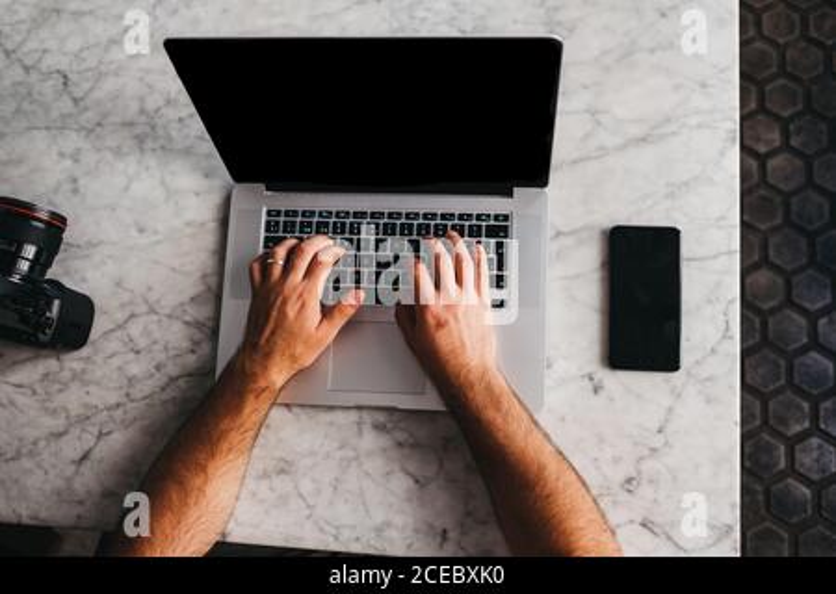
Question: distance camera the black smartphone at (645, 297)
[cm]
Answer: 109.0

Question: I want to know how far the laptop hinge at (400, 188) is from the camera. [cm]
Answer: 111.1

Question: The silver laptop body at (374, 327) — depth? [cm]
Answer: 109.8

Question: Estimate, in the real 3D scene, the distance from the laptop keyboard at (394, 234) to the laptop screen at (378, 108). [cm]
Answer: 16.2

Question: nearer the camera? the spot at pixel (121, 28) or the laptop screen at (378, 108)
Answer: laptop screen at (378, 108)

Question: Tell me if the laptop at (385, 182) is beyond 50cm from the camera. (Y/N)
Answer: Y

